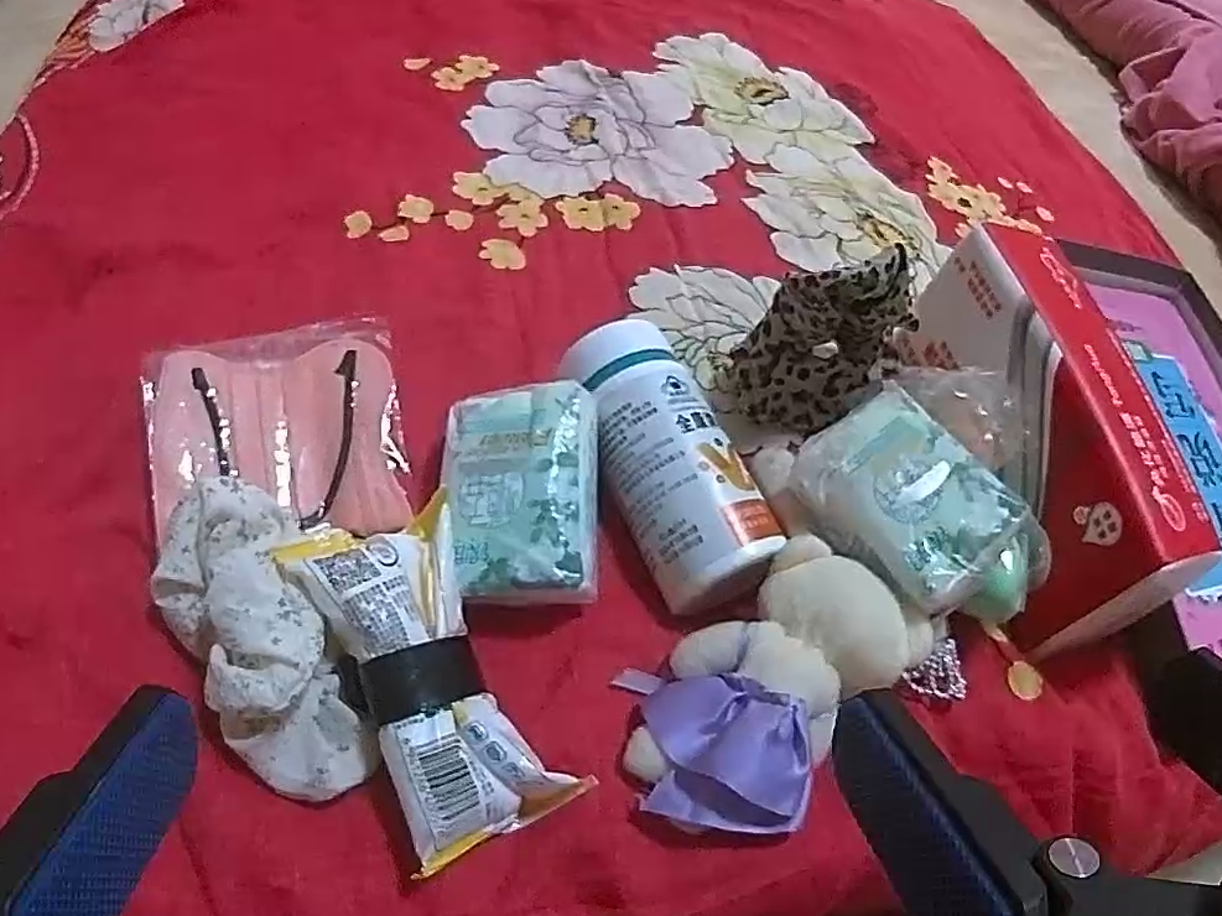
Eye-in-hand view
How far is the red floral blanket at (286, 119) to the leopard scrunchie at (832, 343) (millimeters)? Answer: 336 mm
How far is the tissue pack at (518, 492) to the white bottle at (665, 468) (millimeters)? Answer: 53 mm
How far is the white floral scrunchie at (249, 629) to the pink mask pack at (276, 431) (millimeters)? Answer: 84 mm
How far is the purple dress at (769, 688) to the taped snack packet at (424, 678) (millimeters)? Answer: 104 mm
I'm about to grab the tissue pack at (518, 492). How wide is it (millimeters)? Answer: 54 mm
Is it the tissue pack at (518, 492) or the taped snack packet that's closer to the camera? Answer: The taped snack packet
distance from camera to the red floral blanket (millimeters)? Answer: 412 mm
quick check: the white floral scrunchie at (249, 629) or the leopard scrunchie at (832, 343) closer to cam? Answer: The white floral scrunchie
